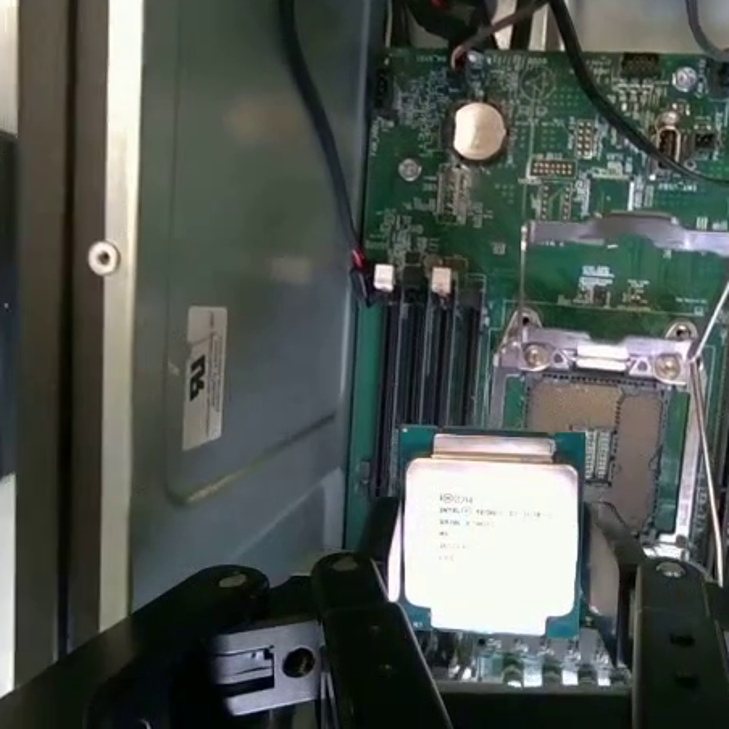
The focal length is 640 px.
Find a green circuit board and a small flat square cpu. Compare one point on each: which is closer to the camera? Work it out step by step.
Green circuit board: at (604, 149), depth ~ 22.5 cm
Small flat square cpu: at (487, 521), depth ~ 14.5 cm
Depths: 14.5 < 22.5
Closer to the camera: small flat square cpu
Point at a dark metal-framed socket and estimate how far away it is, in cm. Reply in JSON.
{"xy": [615, 421], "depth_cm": 22.6}
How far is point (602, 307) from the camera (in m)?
0.230
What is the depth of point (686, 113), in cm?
21.9
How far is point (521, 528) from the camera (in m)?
0.144
